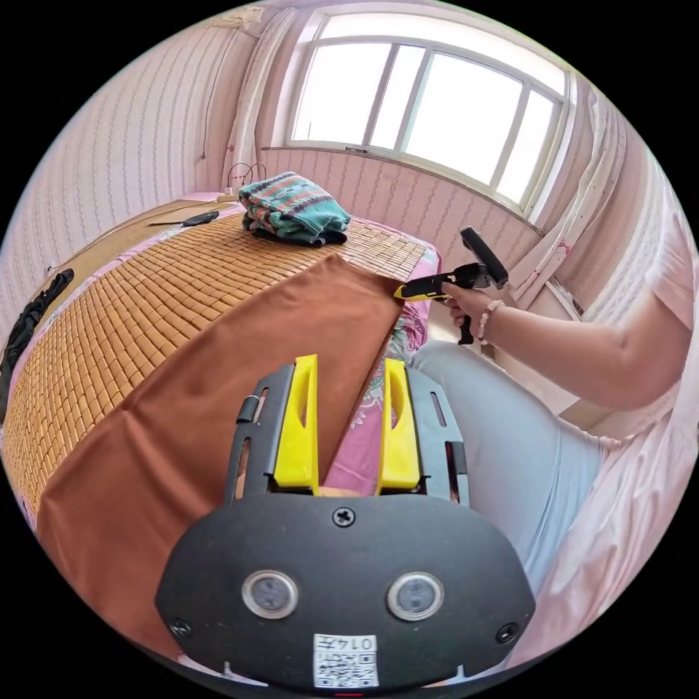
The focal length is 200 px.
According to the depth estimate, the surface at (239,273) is 0.412 metres from the camera.
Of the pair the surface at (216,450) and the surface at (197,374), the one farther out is the surface at (197,374).
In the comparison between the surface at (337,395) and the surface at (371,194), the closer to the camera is the surface at (337,395).
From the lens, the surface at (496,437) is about 0.200 metres away.
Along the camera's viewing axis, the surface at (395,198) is 1.185 metres out.
